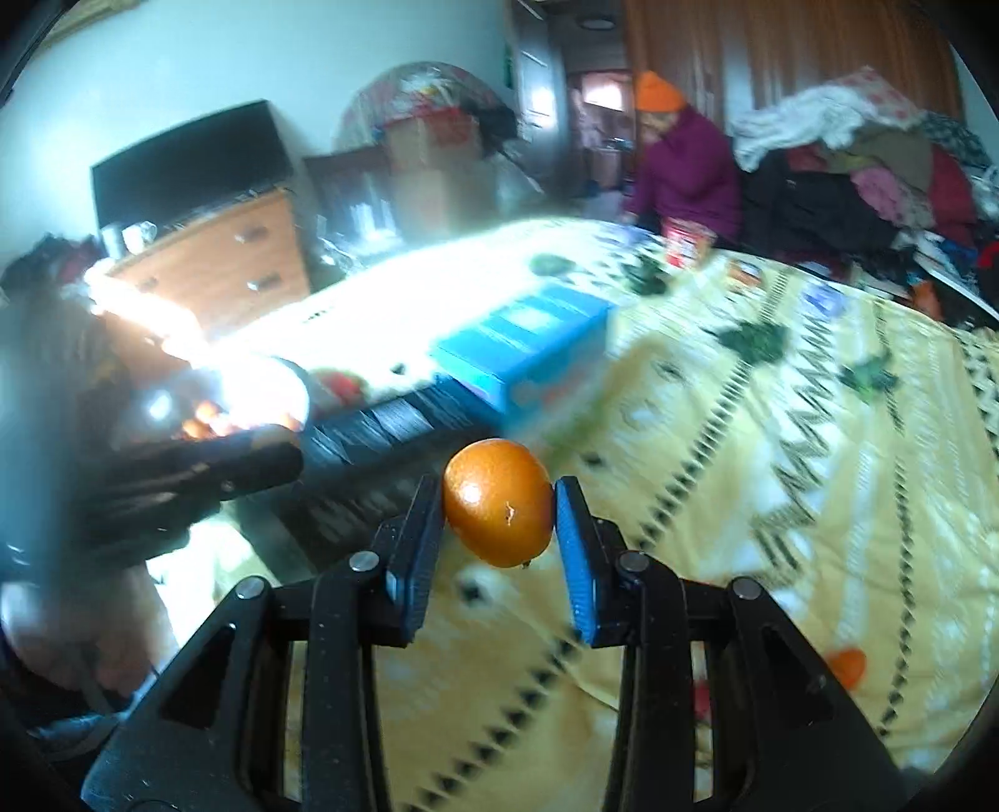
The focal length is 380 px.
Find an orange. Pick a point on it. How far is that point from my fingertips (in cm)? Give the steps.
Where the fingertips would meet: at (496, 503), depth ≈ 12.9 cm
Orange: at (498, 500), depth ≈ 10.8 cm
Forward = object depth - fingertip depth = 10.8 - 12.9 = -2.1 cm
Right of the fingertips ≈ 0.0 cm
Down from the fingertips ≈ -0.7 cm
Straight-line distance = √(forward² + right² + down²) = √((-2.1)² + 0.0² + (-0.7)²) = 2.2 cm
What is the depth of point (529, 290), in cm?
73.6
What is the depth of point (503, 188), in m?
1.836
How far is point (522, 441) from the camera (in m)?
0.318
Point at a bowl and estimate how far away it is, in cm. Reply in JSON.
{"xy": [294, 391], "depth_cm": 43.4}
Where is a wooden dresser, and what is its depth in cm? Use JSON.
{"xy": [219, 263], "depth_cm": 99.4}
